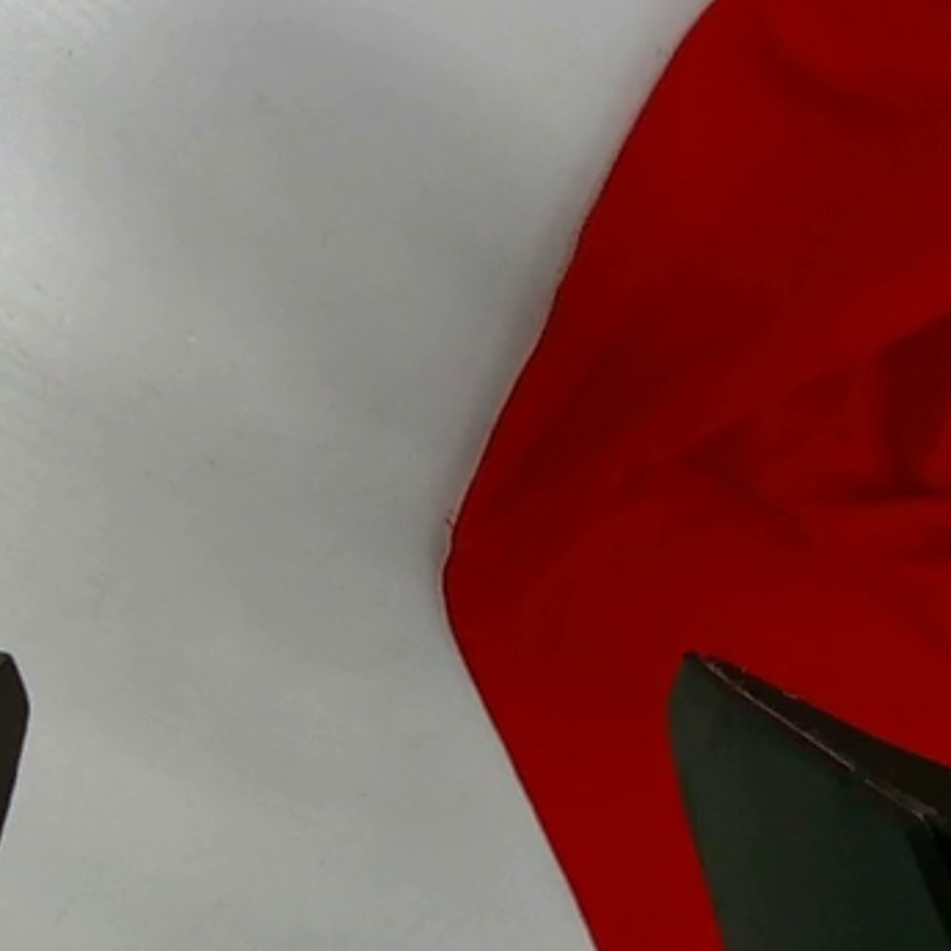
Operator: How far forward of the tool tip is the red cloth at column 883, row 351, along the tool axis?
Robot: 106 mm
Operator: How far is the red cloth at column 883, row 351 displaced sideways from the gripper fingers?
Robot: Right: 121 mm
